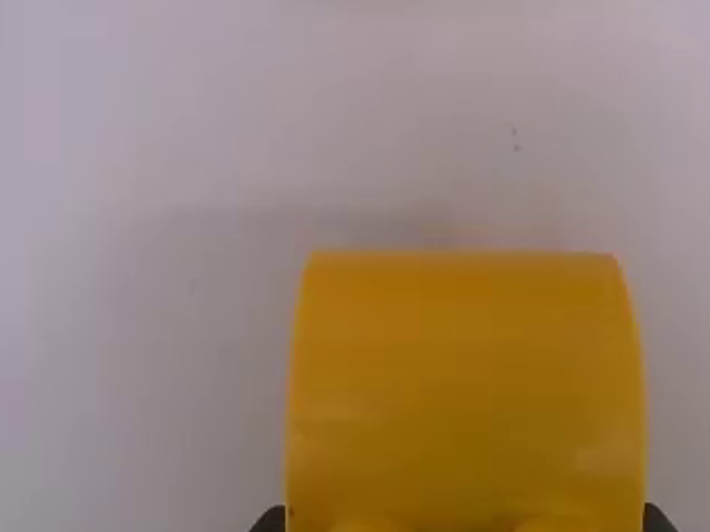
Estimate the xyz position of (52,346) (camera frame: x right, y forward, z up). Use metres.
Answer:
(-0.041, 0.123, -0.011)

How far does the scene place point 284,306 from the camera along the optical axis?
0.385 ft

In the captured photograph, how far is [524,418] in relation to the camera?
0.076 meters

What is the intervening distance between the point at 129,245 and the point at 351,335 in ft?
0.159

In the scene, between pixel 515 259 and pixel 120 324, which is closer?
pixel 515 259

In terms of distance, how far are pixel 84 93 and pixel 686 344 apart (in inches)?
3.34

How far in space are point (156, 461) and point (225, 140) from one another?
1.76 inches

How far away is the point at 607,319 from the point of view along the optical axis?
0.081 metres

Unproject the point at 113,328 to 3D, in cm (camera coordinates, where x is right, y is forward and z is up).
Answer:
(-3.2, 12.2, -0.8)

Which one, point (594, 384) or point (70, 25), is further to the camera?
point (70, 25)

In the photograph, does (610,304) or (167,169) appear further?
(167,169)

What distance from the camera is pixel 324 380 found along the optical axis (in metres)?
0.081

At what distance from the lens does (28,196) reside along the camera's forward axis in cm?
12.1

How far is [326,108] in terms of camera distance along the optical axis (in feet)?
0.370

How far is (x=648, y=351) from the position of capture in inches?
4.33

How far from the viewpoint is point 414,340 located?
0.081 m

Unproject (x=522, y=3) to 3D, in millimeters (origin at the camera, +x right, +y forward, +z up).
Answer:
(21, 107, 33)

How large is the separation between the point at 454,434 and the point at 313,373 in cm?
1.4

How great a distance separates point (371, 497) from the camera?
0.078 metres

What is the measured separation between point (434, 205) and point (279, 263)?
2.2 cm
